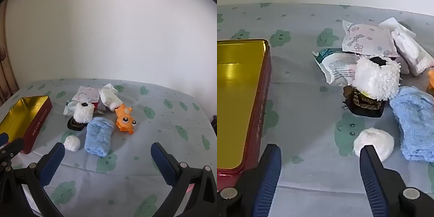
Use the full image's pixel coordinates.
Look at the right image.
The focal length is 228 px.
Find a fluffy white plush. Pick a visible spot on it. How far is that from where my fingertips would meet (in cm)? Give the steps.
Where the fingertips would meet: pixel (319, 147), depth ≈ 13.1 cm
Fluffy white plush: pixel (377, 80), depth ≈ 29.2 cm
Ahead = object depth - fingertip depth = 29.2 - 13.1 = 16.1 cm
Right of the fingertips ≈ 7.6 cm
Down from the fingertips ≈ -4.6 cm
Total distance = √(ahead² + right² + down²) = √(16.1² + 7.6² + (-4.6)²) = 18.4 cm
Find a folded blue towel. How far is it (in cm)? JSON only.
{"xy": [418, 126], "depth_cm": 26.7}
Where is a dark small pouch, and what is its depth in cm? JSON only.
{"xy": [364, 105], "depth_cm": 29.3}
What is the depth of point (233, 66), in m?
0.388
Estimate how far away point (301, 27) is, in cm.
49.9
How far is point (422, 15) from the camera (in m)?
0.527
